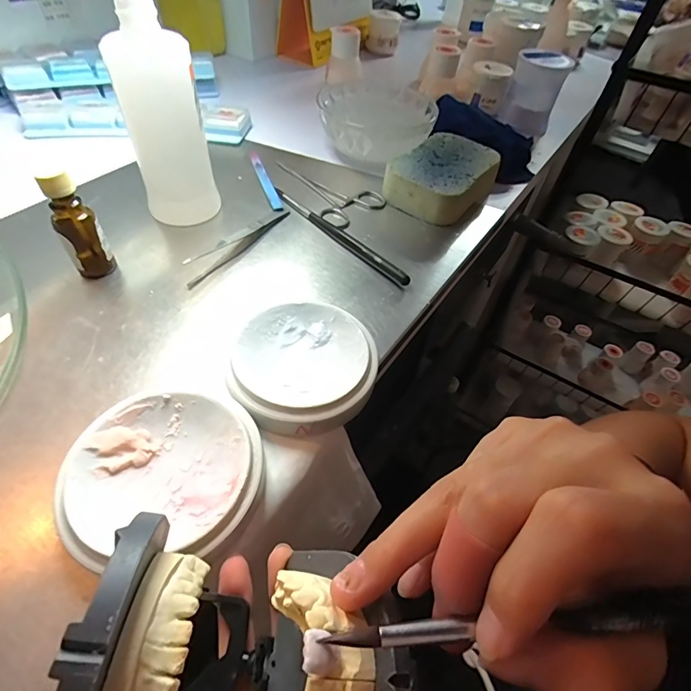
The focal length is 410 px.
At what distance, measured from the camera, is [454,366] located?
40.23 inches

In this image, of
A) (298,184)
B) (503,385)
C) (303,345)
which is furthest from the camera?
(503,385)

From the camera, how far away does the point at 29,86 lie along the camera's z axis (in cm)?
45.2

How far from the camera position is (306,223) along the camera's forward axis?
14.45 inches

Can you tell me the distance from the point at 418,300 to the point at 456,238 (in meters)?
0.089

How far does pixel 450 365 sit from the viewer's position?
3.352 ft

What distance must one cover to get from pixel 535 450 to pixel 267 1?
706 millimetres

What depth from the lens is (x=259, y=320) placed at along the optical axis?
26.2 centimetres

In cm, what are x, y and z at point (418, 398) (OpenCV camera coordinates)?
(18.6, 13.6, 105.9)

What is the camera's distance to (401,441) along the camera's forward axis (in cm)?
106.6

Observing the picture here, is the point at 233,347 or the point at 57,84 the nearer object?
the point at 233,347

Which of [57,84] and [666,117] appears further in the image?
[666,117]

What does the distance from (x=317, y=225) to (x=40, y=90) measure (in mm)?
372

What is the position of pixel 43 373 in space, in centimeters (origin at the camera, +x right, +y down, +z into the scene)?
(-17.9, 1.7, 24.6)

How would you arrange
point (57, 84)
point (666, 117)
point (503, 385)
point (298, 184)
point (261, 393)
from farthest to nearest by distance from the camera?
1. point (503, 385)
2. point (666, 117)
3. point (57, 84)
4. point (298, 184)
5. point (261, 393)

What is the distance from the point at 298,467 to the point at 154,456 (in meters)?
0.073

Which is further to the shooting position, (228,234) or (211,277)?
(228,234)

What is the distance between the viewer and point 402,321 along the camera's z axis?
300mm

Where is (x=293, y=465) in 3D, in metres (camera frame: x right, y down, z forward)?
(-0.028, 0.065, 0.222)

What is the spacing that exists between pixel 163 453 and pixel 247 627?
9.0cm

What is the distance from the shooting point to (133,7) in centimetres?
25.4

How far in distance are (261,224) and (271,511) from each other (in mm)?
236

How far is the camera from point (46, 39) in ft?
1.686
